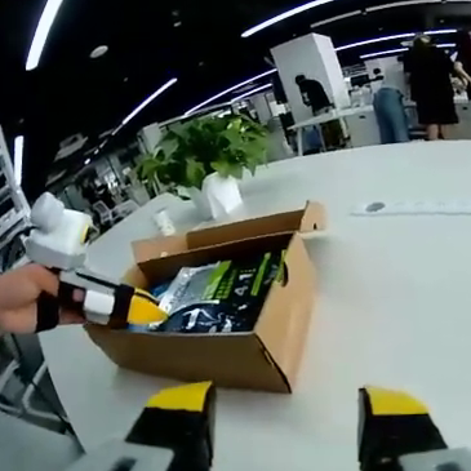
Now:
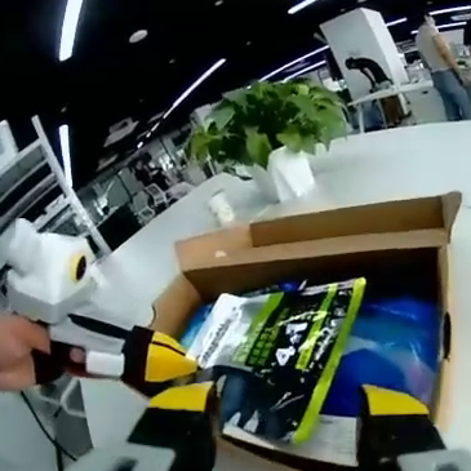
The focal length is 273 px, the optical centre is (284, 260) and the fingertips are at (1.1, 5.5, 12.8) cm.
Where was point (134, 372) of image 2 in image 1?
[120, 313]
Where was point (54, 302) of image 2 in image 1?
[69, 253]
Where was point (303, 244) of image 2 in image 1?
[218, 245]
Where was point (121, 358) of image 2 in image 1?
[112, 299]
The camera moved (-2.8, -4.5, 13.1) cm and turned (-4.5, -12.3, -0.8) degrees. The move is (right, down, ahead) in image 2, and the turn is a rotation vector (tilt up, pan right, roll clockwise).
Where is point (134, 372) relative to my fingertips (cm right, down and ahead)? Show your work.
Match in image 1: (120, 313)
Lens distortion: too large to triangulate
Depth ≈ 18.0 cm
Right of the camera ≈ -11.9 cm
Down from the camera ≈ 8.9 cm
Offset = (right, down, depth) - fingertips = (-11.9, 8.9, 18.0) - (1.1, 5.5, 12.8) = (-13.0, 3.4, 5.2) cm
Between the fingers? no
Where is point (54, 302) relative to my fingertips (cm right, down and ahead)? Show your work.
Match in image 1: (69, 253)
Lens distortion: too large to triangulate
Depth ≈ 14.8 cm
Right of the camera ≈ -17.2 cm
Down from the camera ≈ 3.1 cm
Offset = (right, down, depth) - fingertips = (-17.2, 3.1, 14.8) - (1.1, 5.5, 12.8) = (-18.3, -2.4, 2.0) cm
Between the fingers? no
